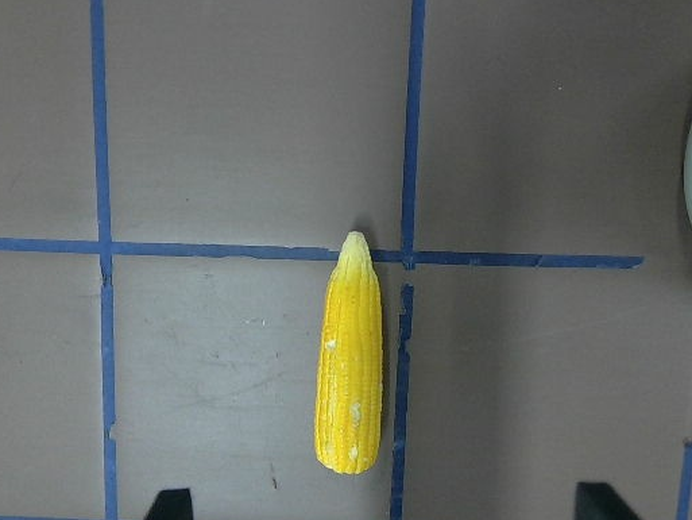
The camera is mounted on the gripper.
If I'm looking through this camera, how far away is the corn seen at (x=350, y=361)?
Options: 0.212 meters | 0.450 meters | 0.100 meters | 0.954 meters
0.450 meters
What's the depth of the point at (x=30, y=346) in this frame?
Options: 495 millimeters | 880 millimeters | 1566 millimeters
495 millimeters
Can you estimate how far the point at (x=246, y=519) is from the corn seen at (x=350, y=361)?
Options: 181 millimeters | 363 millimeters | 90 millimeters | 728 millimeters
181 millimeters
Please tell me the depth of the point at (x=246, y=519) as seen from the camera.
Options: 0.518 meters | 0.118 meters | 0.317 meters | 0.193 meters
0.518 meters
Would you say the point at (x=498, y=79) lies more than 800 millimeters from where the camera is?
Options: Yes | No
No
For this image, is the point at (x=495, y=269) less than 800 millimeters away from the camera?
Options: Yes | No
Yes
